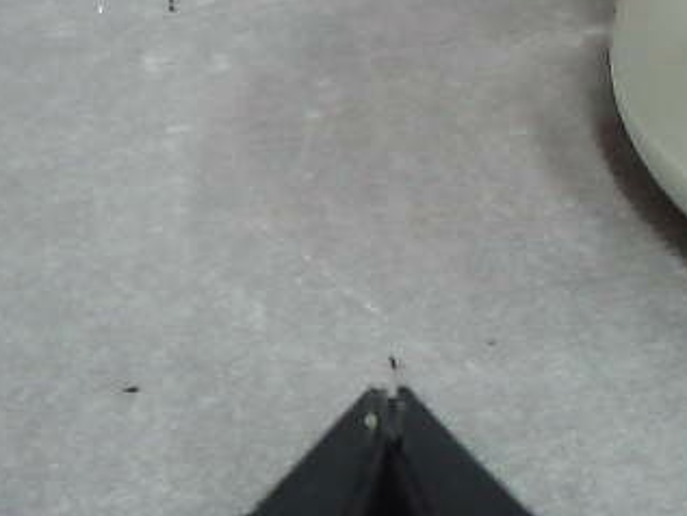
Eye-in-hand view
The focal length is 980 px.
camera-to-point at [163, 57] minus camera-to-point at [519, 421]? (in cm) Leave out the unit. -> 17.1
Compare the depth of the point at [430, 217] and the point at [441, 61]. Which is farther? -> point at [441, 61]
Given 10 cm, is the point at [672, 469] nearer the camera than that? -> no
